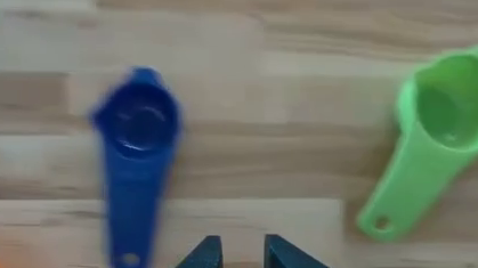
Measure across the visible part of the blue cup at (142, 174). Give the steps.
Physical span ≈ 11.9 cm
Edges: (130, 73), (152, 253)
Span in pixels = √((152 - 130)² + (253 - 73)²) = 181 px
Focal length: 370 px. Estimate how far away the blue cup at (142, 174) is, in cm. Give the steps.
Distance from the camera = focal length · physical span / span in pixels = 370 · 11.9 / 181 = 24.3 cm
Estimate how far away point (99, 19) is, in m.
0.259
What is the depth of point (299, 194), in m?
0.267
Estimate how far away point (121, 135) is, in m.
0.246
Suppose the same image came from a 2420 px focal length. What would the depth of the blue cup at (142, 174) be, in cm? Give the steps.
Distance from the camera = focal length · physical span / span in pixels = 2420 · 11.9 / 181 = 159.1 cm
